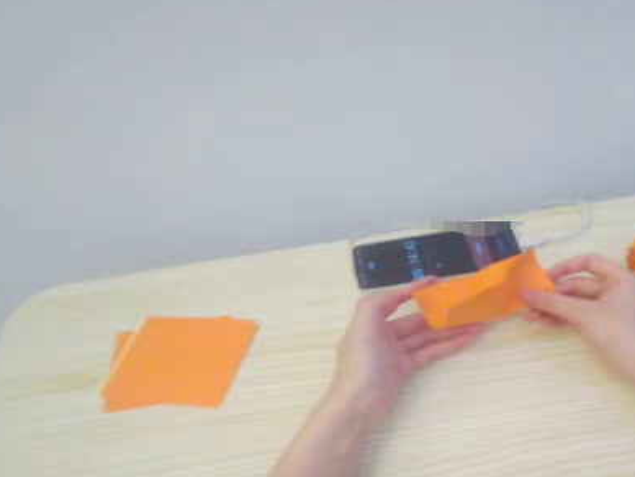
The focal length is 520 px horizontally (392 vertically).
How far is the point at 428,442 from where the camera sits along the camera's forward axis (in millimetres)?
313

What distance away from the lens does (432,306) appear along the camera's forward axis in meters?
0.368

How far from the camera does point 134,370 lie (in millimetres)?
452

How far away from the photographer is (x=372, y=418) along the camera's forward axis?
1.009 ft

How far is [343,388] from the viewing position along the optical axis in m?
0.300

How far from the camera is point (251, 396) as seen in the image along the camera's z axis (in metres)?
0.399

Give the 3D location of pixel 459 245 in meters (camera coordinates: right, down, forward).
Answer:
(0.121, 0.003, 0.463)

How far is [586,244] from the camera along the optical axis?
43.6 cm

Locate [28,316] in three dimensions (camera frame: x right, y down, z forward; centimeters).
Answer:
(-24.6, 9.6, 53.2)

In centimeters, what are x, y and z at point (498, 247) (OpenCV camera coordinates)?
(15.2, 0.4, 44.6)

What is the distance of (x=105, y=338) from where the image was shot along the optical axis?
0.489 m

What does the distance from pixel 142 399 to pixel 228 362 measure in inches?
2.86

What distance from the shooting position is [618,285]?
1.065ft

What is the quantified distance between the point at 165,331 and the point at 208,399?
0.099 metres
